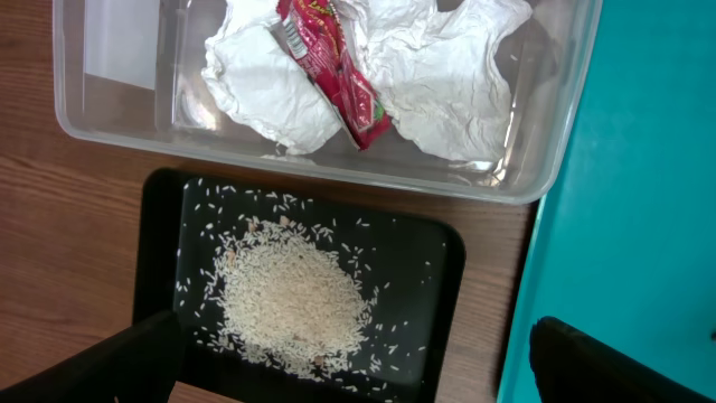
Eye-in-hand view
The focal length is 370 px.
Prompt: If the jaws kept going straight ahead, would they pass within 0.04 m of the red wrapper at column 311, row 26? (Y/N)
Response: N

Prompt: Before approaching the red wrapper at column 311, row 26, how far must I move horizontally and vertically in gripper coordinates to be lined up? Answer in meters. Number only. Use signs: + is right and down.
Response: [-0.035, -0.071]

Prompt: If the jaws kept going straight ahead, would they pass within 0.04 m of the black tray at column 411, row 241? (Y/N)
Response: N

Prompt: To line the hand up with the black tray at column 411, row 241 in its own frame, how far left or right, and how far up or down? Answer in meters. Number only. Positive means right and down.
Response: [0.043, 0.090]

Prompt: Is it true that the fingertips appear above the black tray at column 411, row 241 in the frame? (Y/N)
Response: N

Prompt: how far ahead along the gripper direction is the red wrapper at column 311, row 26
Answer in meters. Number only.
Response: 0.227

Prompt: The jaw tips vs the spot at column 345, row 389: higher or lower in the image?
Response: higher

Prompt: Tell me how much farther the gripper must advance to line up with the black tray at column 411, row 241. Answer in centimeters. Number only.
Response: 18.7

